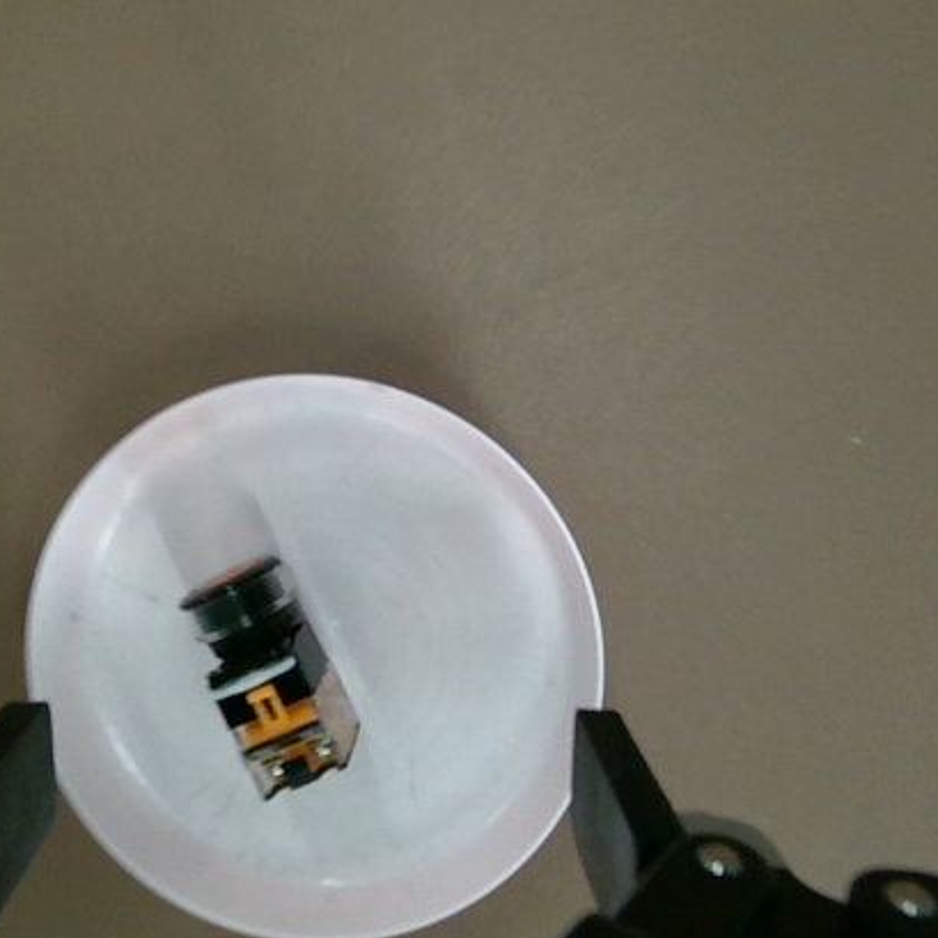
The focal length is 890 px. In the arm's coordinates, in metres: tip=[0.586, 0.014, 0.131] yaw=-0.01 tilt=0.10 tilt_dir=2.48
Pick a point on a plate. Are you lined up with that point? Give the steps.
Plate: pixel (432, 521)
Going straight down, the gripper lands at: (373, 569)
Offset right in the picture ≈ 0.019 m
Offset up in the picture ≈ 0.016 m
Picture right, in the arm's axes = (cos(yaw), sin(yaw)) = (cos(-0.01), sin(-0.01)) = (1.000, -0.010)
Picture up, in the arm's axes = (-sin(yaw), cos(yaw)) = (0.010, 1.000)
Move = offset right × picture right + offset up × picture up = 0.019 × (1.000, -0.010) + 0.016 × (0.010, 1.000) = (0.019, 0.016) m
Goal = tip + move = (0.586, 0.014) + (0.019, 0.016) = (0.605, 0.030) m
Distance to move = √(0.019² + 0.016²) = 0.025 m
Lined up (within 0.02 m)? 0.025 ≥ 0.02, so no
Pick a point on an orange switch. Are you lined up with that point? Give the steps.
Orange switch: pixel (267, 686)
Going straight down, the gripper lands at: (373, 569)
Offset right in the picture ≈ -0.030 m
Offset up in the picture ≈ -0.027 m
Picture right, in the arm's axes = (cos(yaw), sin(yaw)) = (cos(-0.01), sin(-0.01)) = (1.000, -0.010)
Picture up, in the arm's axes = (-sin(yaw), cos(yaw)) = (0.010, 1.000)
Move = offset right × picture right + offset up × picture up = -0.030 × (1.000, -0.010) + (-0.027) × (0.010, 1.000) = (-0.030, -0.027) m
Goal = tip + move = (0.586, 0.014) + (-0.030, -0.027) = (0.556, -0.013) m
Distance to move = √((-0.030)² + (-0.027)²) = 0.040 m
Lined up (within 0.02 m)? 0.040 ≥ 0.02, so no
